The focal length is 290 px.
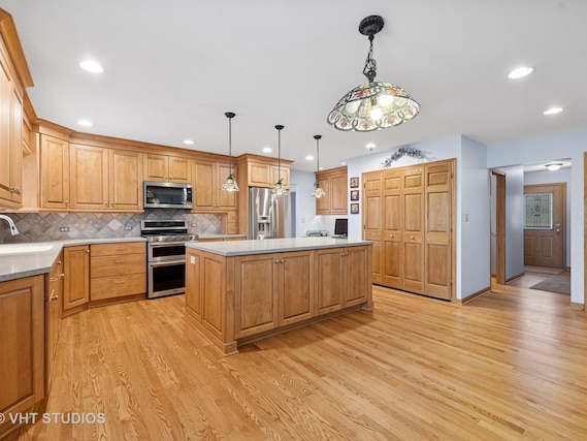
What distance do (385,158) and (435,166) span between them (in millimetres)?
930

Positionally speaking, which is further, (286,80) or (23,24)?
(286,80)

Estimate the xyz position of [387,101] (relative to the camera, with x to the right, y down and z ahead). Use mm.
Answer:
(545, -691, 1683)

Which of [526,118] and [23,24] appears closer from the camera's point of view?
[23,24]

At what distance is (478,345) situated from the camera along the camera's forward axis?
2759 millimetres

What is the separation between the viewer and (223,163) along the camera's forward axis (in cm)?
535

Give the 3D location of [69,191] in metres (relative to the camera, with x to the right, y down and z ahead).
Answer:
(-3.07, -0.40, 3.89)

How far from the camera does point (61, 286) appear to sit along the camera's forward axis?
3204 millimetres

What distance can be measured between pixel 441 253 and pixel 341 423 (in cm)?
333

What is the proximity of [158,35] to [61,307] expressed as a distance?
3109mm

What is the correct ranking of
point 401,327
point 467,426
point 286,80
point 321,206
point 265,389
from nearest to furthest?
point 467,426, point 265,389, point 286,80, point 401,327, point 321,206

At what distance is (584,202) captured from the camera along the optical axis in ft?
12.5

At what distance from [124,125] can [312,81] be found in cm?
259

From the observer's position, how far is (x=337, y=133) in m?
4.07

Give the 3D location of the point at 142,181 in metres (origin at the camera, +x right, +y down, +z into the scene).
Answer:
(-2.37, -0.62, 4.48)

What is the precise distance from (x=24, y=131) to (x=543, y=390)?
511 cm

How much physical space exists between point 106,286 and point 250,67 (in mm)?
3454

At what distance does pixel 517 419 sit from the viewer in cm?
174

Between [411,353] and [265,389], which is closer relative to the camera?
[265,389]

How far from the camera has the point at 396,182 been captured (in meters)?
4.86

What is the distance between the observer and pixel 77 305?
358cm

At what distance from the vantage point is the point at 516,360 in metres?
2.46

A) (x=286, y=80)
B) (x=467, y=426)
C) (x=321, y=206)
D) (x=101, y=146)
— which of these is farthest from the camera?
(x=321, y=206)
